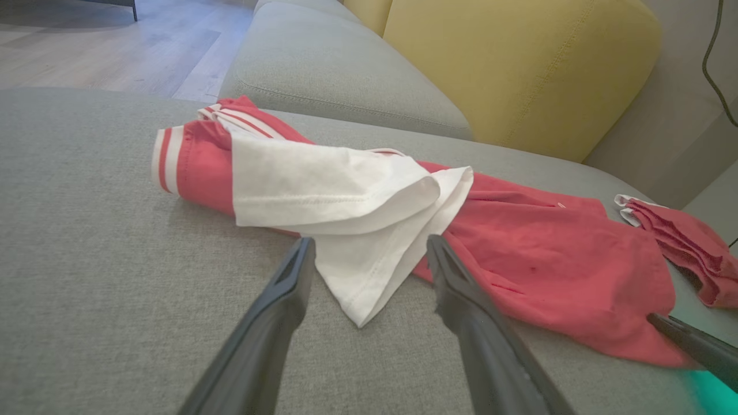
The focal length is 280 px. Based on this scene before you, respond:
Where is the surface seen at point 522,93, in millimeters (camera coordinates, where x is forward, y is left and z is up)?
(600, -336, 226)

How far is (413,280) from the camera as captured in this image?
188 mm

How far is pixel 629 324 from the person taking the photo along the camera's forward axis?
0.197m

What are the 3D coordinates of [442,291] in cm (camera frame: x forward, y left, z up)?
(8.1, -2.2, -2.7)

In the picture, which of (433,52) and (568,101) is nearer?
(568,101)

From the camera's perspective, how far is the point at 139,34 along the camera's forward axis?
1.431 m

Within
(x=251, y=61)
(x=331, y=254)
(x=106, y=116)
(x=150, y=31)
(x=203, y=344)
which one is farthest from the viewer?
(x=150, y=31)

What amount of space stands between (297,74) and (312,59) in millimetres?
88

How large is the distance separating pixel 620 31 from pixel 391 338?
717mm

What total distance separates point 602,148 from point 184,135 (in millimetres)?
885

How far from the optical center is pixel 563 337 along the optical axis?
0.191 metres

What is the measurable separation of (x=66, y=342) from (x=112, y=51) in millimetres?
1666

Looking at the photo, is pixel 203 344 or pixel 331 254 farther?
pixel 331 254

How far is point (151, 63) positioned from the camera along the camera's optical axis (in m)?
1.204

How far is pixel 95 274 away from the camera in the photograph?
0.141m

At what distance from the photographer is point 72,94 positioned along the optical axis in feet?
0.902

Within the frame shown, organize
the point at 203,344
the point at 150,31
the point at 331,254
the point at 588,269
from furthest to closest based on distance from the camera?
the point at 150,31
the point at 588,269
the point at 331,254
the point at 203,344

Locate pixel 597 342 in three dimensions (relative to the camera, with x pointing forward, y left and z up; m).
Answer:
(0.190, -0.163, -0.102)

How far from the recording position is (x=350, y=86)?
1.866 feet

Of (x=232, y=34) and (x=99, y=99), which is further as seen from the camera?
(x=232, y=34)

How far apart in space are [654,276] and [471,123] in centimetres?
55.7

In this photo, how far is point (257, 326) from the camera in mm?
66

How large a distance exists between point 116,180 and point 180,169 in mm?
70
